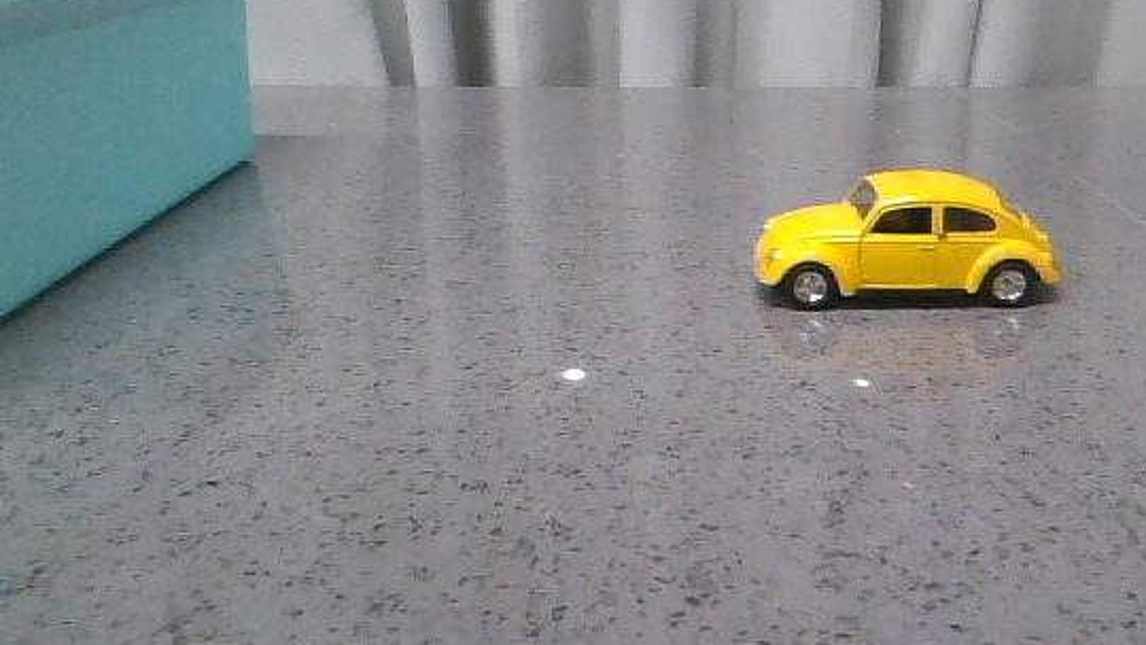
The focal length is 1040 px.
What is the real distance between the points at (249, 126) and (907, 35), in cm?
46.7
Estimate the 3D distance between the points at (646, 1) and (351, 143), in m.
0.237
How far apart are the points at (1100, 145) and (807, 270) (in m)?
0.577
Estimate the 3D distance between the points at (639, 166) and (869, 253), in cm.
44.6
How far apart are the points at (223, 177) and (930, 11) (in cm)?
48.9
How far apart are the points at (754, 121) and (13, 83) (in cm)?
53.7
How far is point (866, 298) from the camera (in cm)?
35.9
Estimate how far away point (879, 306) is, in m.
0.361
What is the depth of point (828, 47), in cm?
73.9
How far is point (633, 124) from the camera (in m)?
0.764
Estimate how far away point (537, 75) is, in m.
0.768
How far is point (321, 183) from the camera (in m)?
0.769
